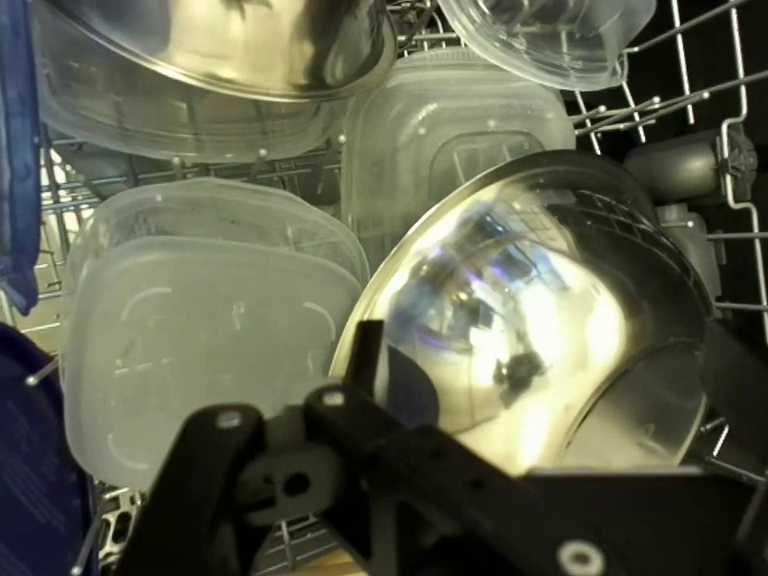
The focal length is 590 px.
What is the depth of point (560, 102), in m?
0.341
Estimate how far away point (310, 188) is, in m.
0.364
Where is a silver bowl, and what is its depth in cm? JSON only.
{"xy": [285, 50], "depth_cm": 29.1}
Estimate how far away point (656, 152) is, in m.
0.444
